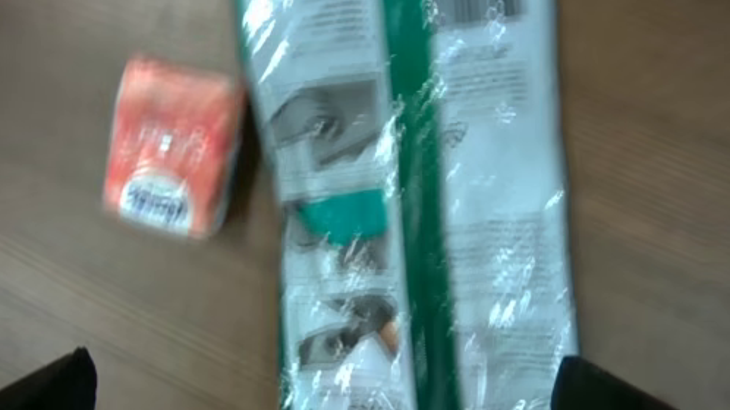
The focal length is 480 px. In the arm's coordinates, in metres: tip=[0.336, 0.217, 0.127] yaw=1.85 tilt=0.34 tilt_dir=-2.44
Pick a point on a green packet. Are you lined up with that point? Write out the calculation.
Green packet: pixel (397, 28)
Where the gripper would land: (363, 251)
Error right in the picture ≈ 0.014 m
Error up in the picture ≈ 0.095 m
Picture right, in the arm's axes = (cos(yaw), sin(yaw)) = (cos(1.85), sin(1.85)) = (-0.276, 0.961)
Picture up, in the arm's axes = (-sin(yaw), cos(yaw)) = (-0.961, -0.276)
Move = error right * picture right + error up * picture up = 0.014 * (-0.276, 0.961) + 0.095 * (-0.961, -0.276) = (-0.095, -0.013) m
New position = tip + move = (0.336, 0.217) + (-0.095, -0.013) = (0.241, 0.204) m
Length of the move = sqrt((-0.095)^2 + (-0.013)^2) = 0.096 m
Lined up (within 0.02 m)? 0.096 >= 0.02, so no
